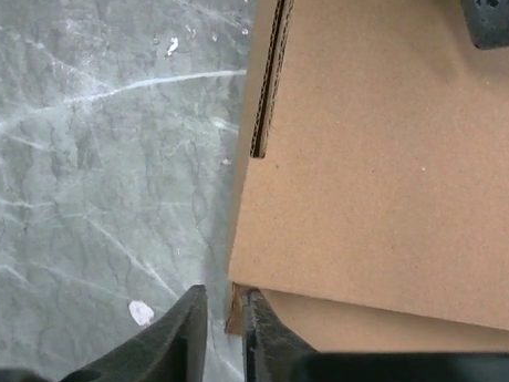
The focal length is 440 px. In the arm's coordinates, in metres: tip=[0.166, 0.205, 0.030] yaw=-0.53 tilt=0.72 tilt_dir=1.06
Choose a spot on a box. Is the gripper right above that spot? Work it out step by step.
Box: at (408, 217)
Spot straight below the gripper: (235, 275)
Offset right in the image ≈ 0.055 m
Offset up in the image ≈ 0.027 m
Image right, in the arm's axes = (cos(yaw), sin(yaw)) = (cos(-0.53), sin(-0.53)) = (0.863, -0.506)
Image up, in the arm's axes = (-sin(yaw), cos(yaw)) = (0.506, 0.863)
Move = offset right · image right + offset up · image up = 0.055 · (0.863, -0.506) + 0.027 · (0.506, 0.863) = (0.061, -0.005) m
Goal = tip + move = (0.166, 0.205) + (0.061, -0.005) = (0.227, 0.200) m
Length of the move = √(0.061² + (-0.005)²) = 0.061 m
Lined up (within 0.02 m)? 0.061 ≥ 0.02, so no
